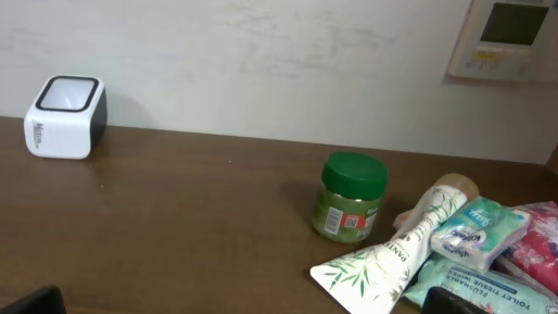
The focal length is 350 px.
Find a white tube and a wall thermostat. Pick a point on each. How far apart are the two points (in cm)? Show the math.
White tube: pixel (364, 277), depth ≈ 31.2 cm
Wall thermostat: pixel (510, 30), depth ≈ 53.7 cm
Difference in the image plane ≈ 44.0 cm
Depth difference = 53.7 - 31.2 = 22.5 cm
Distance = √(difference in the image plane² + depth difference²) = √(44.0² + 22.5²) = 49.4 cm
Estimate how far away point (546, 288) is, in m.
0.305
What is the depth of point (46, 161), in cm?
50.0
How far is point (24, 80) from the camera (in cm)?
59.5
